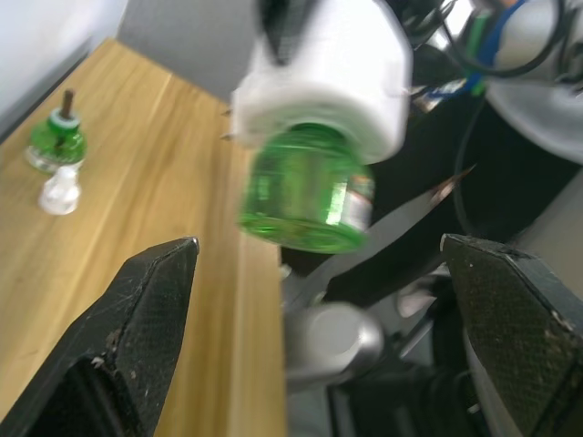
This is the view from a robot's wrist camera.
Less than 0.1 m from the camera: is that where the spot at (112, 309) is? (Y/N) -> Y.
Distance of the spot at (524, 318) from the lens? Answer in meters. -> 0.068 m.
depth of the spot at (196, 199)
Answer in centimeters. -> 40.1 cm.
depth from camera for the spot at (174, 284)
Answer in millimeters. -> 83 mm.
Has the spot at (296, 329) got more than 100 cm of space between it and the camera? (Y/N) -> N.
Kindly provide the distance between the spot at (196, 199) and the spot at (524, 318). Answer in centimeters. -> 36.6 cm.
